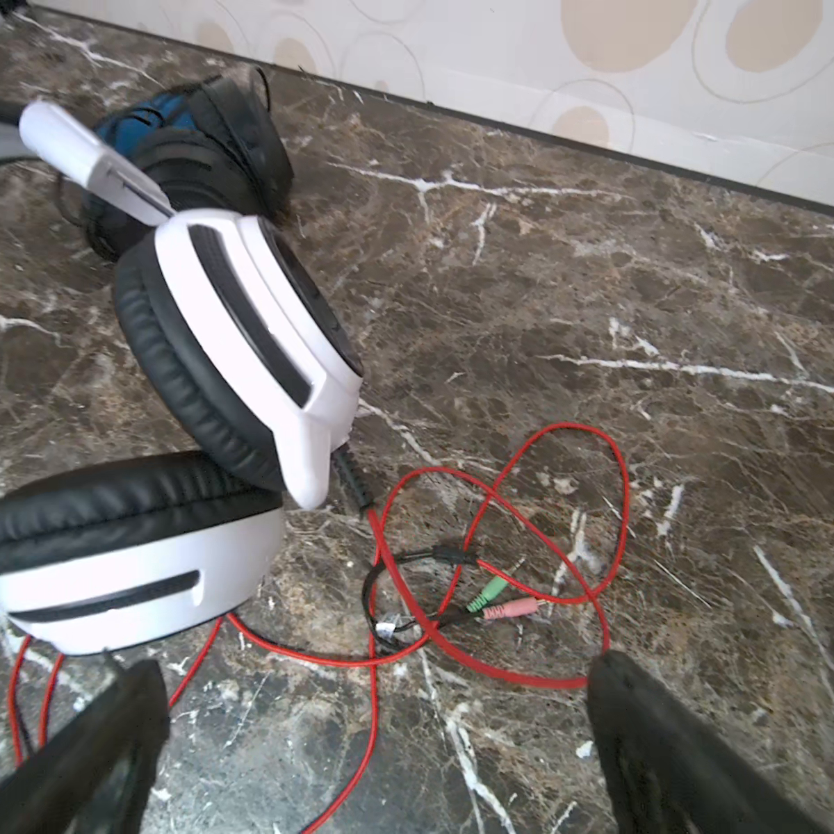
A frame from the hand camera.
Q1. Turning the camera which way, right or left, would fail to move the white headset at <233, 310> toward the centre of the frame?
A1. Right

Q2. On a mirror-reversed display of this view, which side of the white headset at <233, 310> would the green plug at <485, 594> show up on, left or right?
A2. Left

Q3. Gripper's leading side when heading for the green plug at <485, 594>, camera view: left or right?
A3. Right

